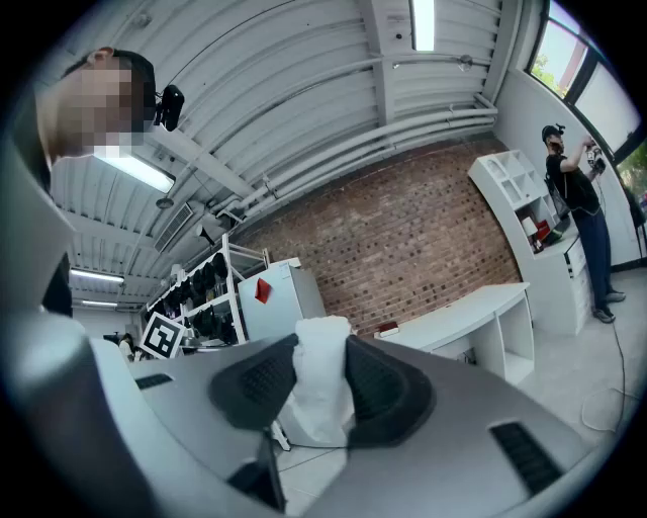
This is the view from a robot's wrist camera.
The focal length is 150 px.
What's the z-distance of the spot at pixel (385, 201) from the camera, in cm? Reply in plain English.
The distance between the lens and the spot at pixel (385, 201) is 155.8 centimeters.
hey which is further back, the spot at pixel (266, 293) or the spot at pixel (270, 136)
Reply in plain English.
For the spot at pixel (266, 293) versus the spot at pixel (270, 136), the deeper object is the spot at pixel (270, 136).
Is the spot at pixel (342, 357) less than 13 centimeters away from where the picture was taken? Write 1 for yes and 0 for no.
1
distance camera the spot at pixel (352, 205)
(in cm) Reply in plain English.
The scene depth at the spot at pixel (352, 205) is 165.8 centimeters.
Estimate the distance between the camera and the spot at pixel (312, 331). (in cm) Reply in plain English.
From the lens, the spot at pixel (312, 331) is about 10.6 centimeters away.
